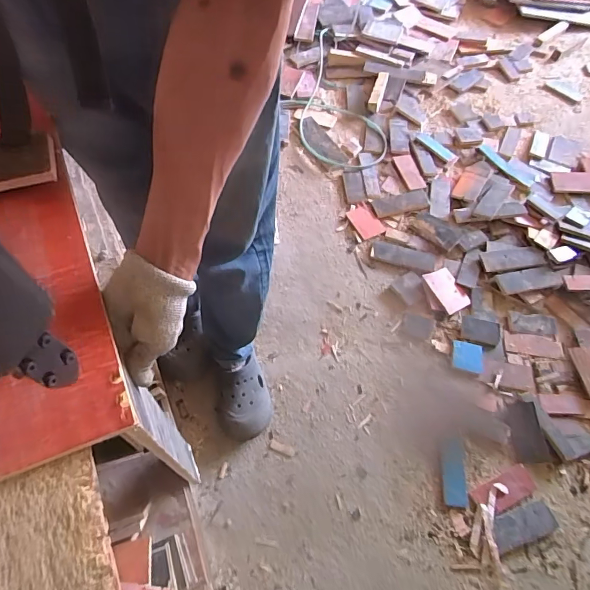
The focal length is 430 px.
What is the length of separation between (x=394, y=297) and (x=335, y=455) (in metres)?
0.477

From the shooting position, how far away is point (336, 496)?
940 millimetres

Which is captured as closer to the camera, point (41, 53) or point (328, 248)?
point (41, 53)

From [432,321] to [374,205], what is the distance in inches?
17.15

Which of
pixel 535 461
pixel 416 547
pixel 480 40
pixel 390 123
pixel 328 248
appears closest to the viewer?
pixel 416 547

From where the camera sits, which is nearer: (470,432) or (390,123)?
(470,432)

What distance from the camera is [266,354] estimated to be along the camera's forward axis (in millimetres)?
1108

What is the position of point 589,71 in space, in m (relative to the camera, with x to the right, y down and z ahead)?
(1.281, -0.973, 1.876)

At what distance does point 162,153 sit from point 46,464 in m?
0.276

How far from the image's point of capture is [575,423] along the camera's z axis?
1.037 m

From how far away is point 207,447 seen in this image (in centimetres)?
97.4

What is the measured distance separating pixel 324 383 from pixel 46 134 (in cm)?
80.2

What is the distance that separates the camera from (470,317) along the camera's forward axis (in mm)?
1194

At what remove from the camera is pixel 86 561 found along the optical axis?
1.053 ft

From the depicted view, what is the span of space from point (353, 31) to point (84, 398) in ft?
6.368

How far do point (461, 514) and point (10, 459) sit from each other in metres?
0.888

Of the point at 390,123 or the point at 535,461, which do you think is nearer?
the point at 535,461

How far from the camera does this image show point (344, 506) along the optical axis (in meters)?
0.928

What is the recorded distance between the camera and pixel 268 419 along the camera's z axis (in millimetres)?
978

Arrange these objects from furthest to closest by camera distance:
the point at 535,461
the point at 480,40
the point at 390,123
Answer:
the point at 480,40
the point at 390,123
the point at 535,461

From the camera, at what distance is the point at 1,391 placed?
1.180 feet

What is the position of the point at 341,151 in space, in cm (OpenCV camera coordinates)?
(16.7, -51.6, 154.2)

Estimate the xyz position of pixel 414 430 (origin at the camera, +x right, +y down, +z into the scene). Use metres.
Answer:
(0.287, 0.328, 1.038)
